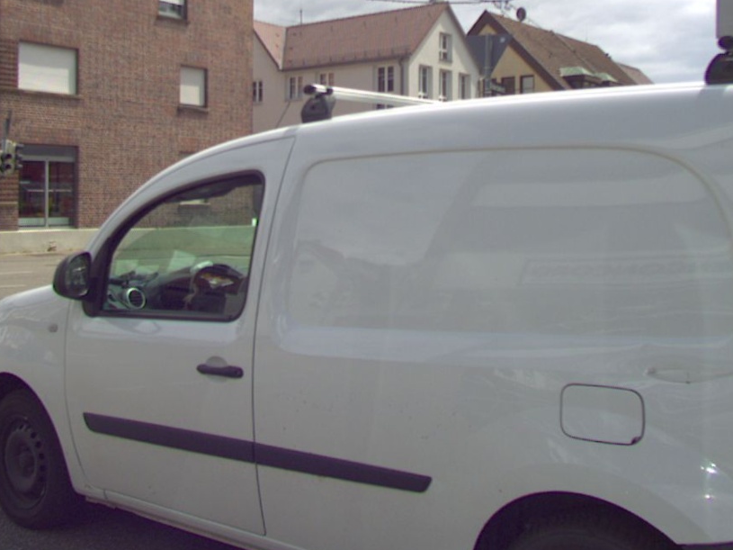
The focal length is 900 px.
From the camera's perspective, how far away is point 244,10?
32149mm

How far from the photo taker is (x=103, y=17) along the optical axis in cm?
2711

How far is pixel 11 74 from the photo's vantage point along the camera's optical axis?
24.6 meters

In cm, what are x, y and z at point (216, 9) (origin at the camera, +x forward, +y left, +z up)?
(3101, 539, 920)

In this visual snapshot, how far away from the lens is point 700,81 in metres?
2.38

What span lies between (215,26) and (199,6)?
99 cm

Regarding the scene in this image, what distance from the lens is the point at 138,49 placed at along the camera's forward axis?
28.2 metres

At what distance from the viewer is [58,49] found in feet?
85.3

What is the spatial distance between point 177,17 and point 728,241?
99.0ft

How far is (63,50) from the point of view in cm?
2607

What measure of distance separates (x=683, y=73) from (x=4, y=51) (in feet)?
82.7

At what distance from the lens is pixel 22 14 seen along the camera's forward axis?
2480 centimetres

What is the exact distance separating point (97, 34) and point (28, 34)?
8.29 feet

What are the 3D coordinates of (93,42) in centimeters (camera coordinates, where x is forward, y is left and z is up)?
(2676, 854, 700)

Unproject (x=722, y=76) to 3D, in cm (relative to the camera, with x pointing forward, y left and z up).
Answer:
(234, -90, 49)

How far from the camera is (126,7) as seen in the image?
27.8 metres
